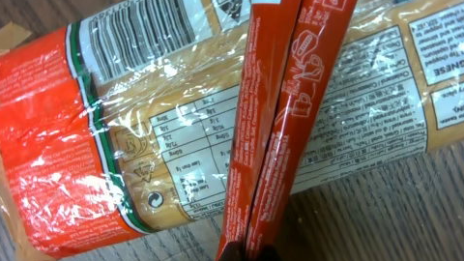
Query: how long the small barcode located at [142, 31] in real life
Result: It's 3.4 centimetres long.
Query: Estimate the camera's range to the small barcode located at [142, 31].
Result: 10.1 centimetres.
